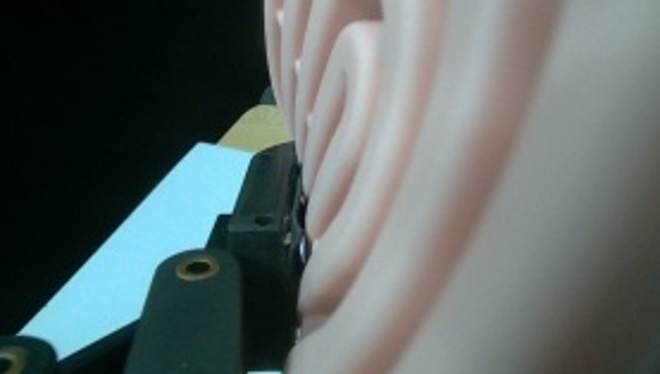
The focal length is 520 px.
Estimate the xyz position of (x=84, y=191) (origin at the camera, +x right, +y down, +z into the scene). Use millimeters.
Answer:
(-520, 9, 1082)

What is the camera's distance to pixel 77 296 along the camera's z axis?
0.529 metres

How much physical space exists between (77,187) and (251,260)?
1104 millimetres

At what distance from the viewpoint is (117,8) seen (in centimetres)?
108.1

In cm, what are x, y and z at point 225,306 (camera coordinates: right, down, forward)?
(-1.5, 1.7, 7.7)

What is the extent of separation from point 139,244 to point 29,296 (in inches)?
25.85

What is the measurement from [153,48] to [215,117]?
9.01 inches

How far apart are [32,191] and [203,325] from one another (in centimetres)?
110.2

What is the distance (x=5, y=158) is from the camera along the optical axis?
976 mm

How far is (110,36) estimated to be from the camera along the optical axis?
3.541ft

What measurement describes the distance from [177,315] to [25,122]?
1.090 metres

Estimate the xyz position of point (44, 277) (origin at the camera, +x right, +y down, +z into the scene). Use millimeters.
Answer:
(-586, 185, 1051)

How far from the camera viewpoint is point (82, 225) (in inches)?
42.75

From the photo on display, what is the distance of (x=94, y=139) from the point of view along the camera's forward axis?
1082 millimetres

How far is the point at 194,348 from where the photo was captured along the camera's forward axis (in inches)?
2.68

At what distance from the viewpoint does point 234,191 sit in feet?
1.771

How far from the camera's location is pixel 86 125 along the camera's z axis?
3.505ft

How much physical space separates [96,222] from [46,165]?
0.527ft
